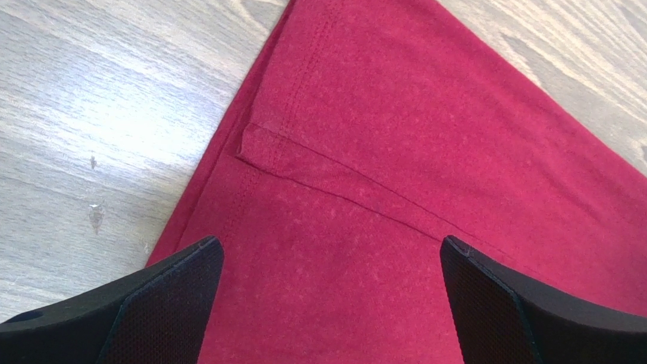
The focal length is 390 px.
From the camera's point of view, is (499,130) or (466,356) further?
(499,130)

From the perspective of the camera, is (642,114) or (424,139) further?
(642,114)

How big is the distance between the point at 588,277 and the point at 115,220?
356 mm

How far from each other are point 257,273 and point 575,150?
270mm

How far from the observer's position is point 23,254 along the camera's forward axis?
0.588 ft

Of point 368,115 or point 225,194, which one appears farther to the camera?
point 368,115

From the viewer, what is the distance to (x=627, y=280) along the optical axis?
0.333m

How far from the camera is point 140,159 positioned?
0.641 feet

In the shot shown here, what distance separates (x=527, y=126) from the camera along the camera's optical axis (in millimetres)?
284

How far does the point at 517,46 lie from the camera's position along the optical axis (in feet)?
0.922

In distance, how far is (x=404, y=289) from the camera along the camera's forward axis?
0.818ft

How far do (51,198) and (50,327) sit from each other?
142 mm

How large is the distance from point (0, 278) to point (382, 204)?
194mm

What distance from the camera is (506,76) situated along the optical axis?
0.275 metres

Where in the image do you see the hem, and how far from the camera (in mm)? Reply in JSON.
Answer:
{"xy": [320, 156], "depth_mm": 226}

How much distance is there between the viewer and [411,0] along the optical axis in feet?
0.811

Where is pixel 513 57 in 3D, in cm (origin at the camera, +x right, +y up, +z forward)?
(14.0, 9.2, 28.0)

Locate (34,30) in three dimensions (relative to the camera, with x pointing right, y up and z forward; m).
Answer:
(-0.128, 0.067, 0.180)
